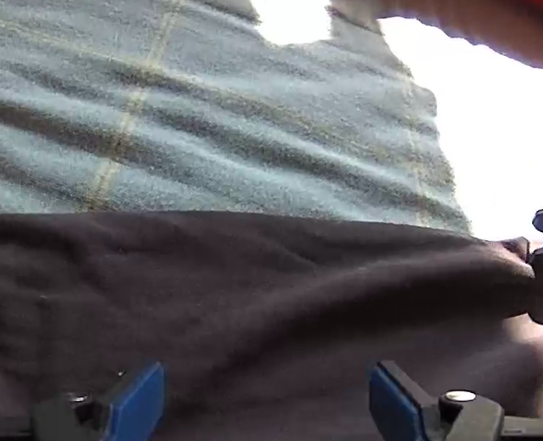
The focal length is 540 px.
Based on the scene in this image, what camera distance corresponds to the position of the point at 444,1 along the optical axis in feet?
1.496

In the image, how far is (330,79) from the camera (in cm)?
32.7

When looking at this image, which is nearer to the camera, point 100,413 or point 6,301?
point 100,413

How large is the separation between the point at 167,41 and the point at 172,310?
172 mm

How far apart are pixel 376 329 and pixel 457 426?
132 mm

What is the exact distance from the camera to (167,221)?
0.722 ft

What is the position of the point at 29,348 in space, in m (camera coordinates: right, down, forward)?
(-0.083, 0.043, 0.168)

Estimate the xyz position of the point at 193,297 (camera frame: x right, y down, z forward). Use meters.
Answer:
(-0.030, 0.029, 0.205)

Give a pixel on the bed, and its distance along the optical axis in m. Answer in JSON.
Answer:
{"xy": [54, 80], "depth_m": 0.254}

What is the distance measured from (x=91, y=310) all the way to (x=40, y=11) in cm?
19.6

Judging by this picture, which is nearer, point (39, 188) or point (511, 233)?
point (39, 188)

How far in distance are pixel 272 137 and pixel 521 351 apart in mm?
165

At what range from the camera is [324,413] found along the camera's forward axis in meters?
0.191

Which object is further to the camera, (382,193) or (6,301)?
(382,193)

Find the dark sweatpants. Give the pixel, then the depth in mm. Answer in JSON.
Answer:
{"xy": [199, 305], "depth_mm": 203}

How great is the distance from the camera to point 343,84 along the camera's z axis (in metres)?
0.329

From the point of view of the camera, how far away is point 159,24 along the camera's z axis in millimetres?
306

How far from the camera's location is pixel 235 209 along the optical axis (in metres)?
0.243

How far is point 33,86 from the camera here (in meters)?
0.247
